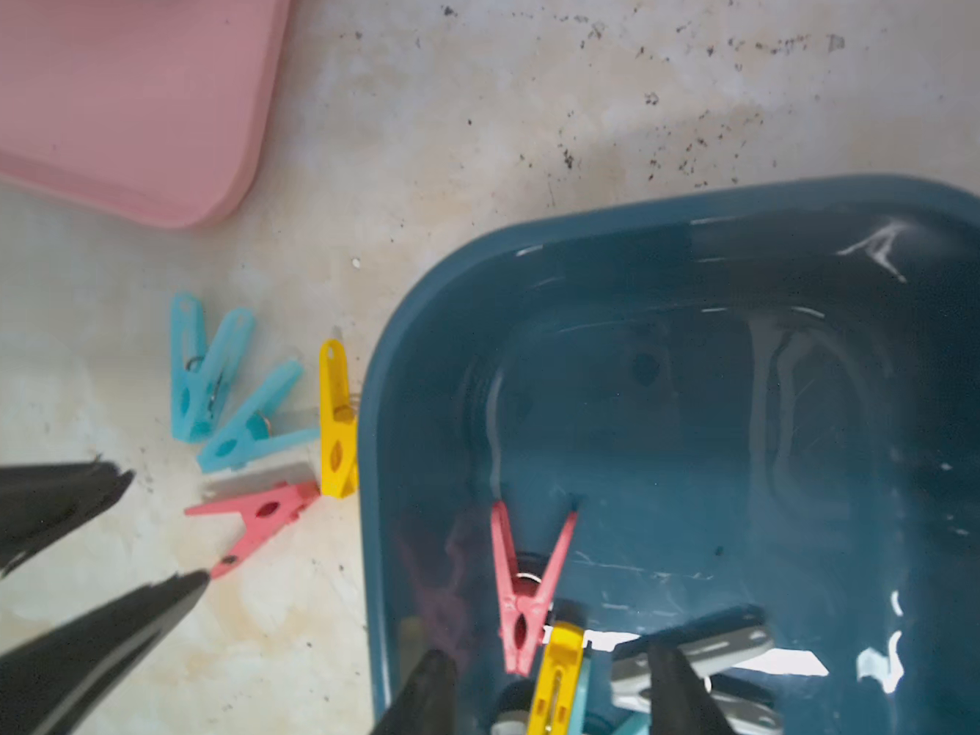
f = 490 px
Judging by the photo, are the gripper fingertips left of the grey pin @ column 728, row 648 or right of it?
left
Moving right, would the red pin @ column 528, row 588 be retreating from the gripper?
No.
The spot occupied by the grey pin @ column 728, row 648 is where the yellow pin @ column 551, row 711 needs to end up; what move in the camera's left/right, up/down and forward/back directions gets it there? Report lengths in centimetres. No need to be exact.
6 to the right; 2 up; 1 back
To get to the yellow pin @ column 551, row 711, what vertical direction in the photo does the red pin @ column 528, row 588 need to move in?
down
